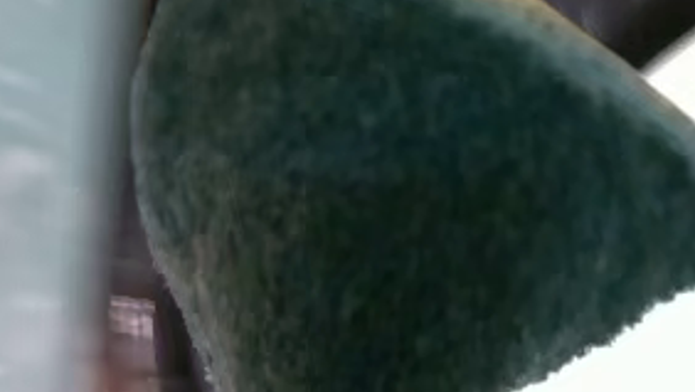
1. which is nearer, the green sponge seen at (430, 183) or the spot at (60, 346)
green sponge seen at (430, 183)
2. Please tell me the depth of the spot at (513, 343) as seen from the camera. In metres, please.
0.077
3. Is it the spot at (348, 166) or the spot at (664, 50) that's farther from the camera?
spot at (664, 50)
